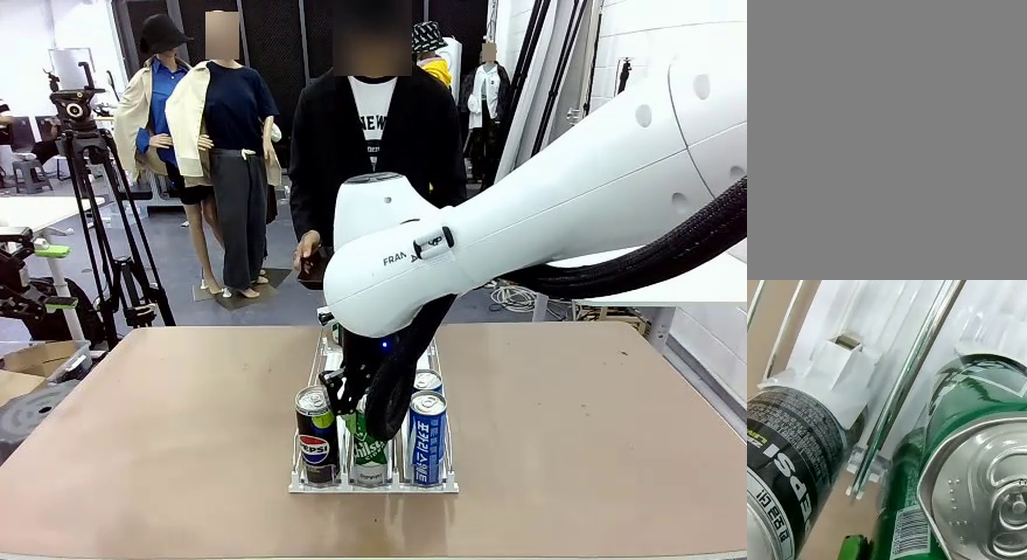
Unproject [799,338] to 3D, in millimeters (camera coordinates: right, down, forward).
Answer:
(-53, -48, 222)

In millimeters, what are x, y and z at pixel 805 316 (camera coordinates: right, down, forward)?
(-50, -62, 225)

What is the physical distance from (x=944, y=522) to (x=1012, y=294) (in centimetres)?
15.0

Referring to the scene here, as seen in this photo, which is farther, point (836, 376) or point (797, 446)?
point (836, 376)

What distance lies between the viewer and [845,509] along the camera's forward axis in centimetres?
26.4

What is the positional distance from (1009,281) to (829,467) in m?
0.14

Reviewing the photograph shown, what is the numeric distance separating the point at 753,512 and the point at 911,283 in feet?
0.50

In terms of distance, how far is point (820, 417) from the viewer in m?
0.15

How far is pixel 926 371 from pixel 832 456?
0.296 feet

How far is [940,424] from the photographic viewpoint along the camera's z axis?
103mm

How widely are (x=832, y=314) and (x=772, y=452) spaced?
12.2 centimetres

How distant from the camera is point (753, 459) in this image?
0.10 metres

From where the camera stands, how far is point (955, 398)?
0.11 m

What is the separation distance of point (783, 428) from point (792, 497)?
2.8 cm

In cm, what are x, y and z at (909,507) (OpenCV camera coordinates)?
(0.8, 3.1, 13.4)

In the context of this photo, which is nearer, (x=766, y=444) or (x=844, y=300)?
(x=766, y=444)

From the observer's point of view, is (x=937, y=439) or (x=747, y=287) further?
(x=747, y=287)

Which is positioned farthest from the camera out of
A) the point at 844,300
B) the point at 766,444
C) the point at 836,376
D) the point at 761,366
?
the point at 761,366

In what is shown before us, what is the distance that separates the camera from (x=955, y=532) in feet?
0.31

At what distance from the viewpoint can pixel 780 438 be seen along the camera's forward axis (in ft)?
0.40

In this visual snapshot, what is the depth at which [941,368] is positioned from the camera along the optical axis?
19.6cm

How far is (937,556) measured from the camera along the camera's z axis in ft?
0.34

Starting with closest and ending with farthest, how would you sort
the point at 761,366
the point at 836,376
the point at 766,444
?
the point at 766,444 → the point at 836,376 → the point at 761,366
